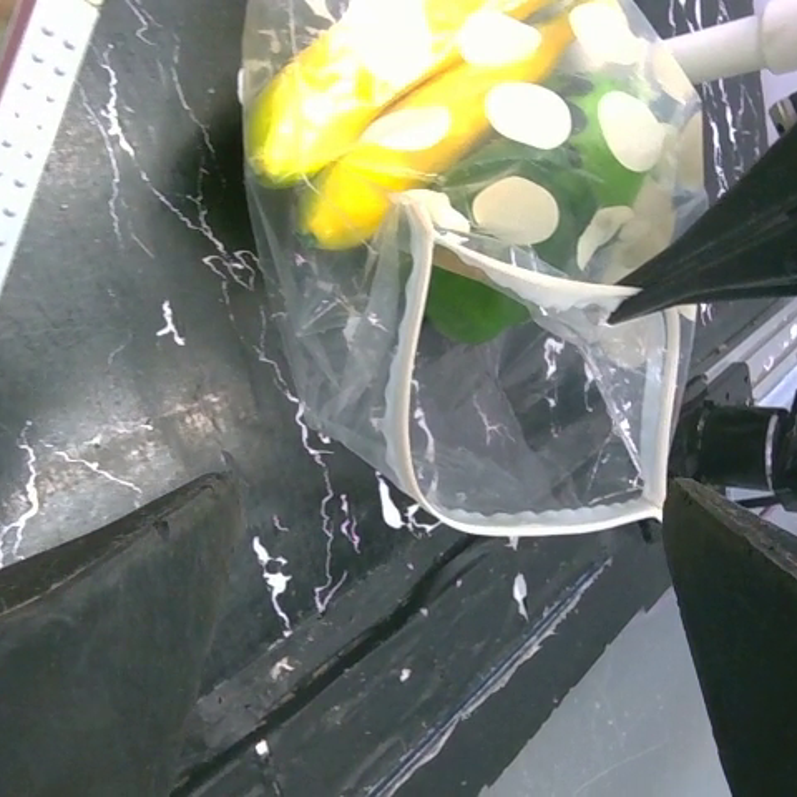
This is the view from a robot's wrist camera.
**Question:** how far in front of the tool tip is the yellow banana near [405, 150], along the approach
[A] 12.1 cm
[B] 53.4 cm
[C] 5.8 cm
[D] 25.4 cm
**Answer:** A

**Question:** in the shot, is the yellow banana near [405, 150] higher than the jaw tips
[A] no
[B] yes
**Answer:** B

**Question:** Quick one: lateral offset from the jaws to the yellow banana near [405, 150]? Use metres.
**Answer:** 0.014 m left

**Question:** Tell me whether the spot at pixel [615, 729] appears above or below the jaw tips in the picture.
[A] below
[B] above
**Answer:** A

